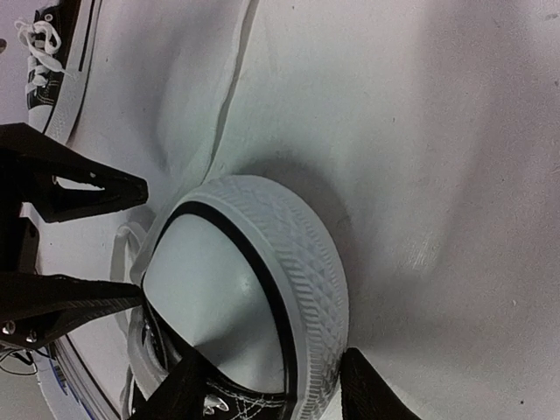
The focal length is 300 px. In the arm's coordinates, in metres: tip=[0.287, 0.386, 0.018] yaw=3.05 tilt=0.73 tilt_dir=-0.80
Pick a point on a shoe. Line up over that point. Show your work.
Shoe: pixel (59, 39)
Going straight down, the gripper lands at: (280, 361)
Gap right in the picture ≈ -0.233 m
Gap up in the picture ≈ 0.214 m
Picture right, in the arm's axes = (cos(yaw), sin(yaw)) = (cos(3.05), sin(3.05)) = (-0.996, 0.091)
Picture up, in the arm's axes = (-sin(yaw), cos(yaw)) = (-0.091, -0.996)
Move = gap right * picture right + gap up * picture up = -0.233 * (-0.996, 0.091) + 0.214 * (-0.091, -0.996) = (0.213, -0.234) m
New position = tip + move = (0.287, 0.386) + (0.213, -0.234) = (0.500, 0.152) m
Distance to move = sqrt(0.213^2 + (-0.234)^2) = 0.316 m
Lined up already (within 0.02 m)? 0.316 >= 0.02, so no
